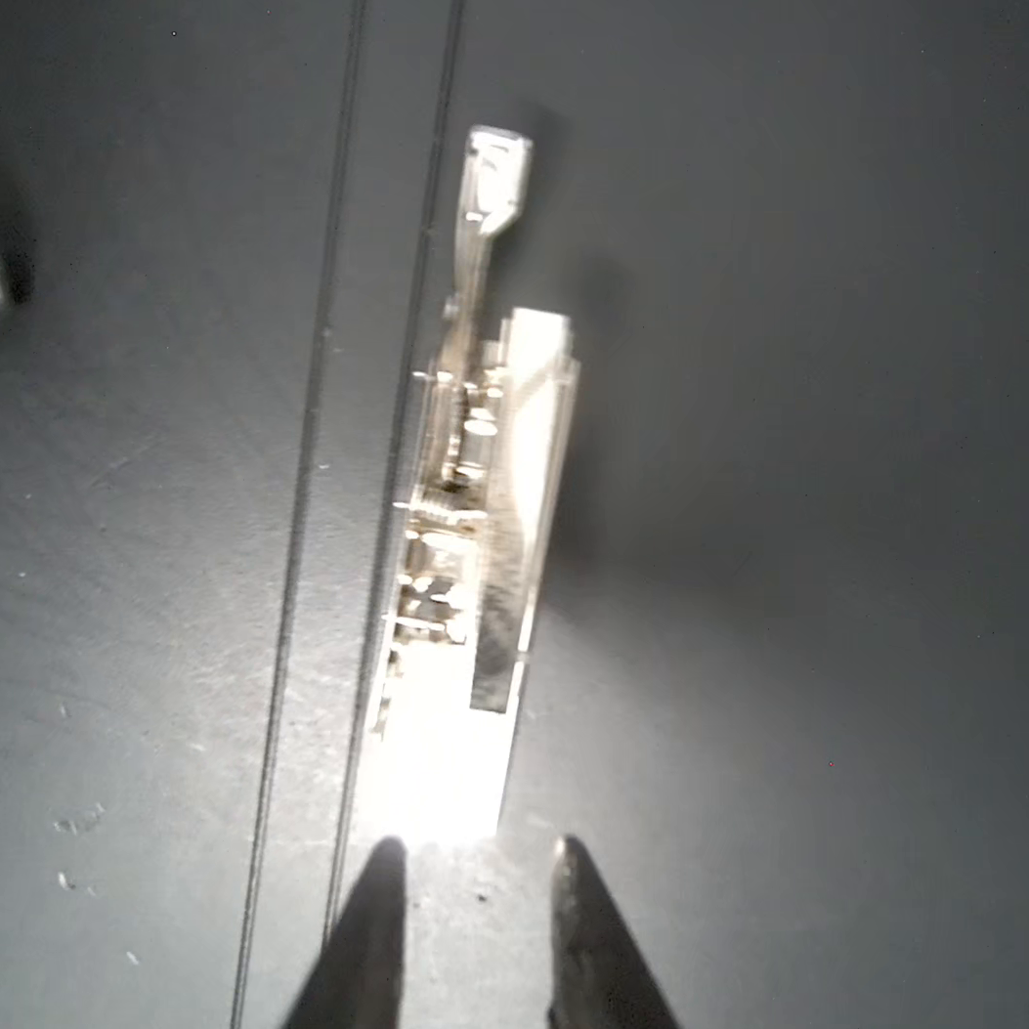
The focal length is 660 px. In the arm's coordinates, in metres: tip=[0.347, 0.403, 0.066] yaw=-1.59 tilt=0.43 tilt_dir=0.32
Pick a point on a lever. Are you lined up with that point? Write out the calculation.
Lever: at (495, 172)
Going straight down, the gripper lands at: (508, 730)
Offset right in the picture ≈ -0.002 m
Offset up in the picture ≈ 0.108 m
Picture right, in the arm's axes = (cos(yaw), sin(yaw)) = (cos(-1.59), sin(-1.59)) = (-0.019, -1.000)
Picture up, in the arm's axes = (-sin(yaw), cos(yaw)) = (1.000, -0.019)
Move = offset right × picture right + offset up × picture up = -0.002 × (-0.019, -1.000) + 0.108 × (1.000, -0.019) = (0.108, 0.000) m
Goal = tip + move = (0.347, 0.403) + (0.108, 0.000) = (0.455, 0.403) m
Length of the move = √(0.108² + 0.000²) = 0.108 m
Lined up (within 0.02 m)? 0.108 ≥ 0.02, so no
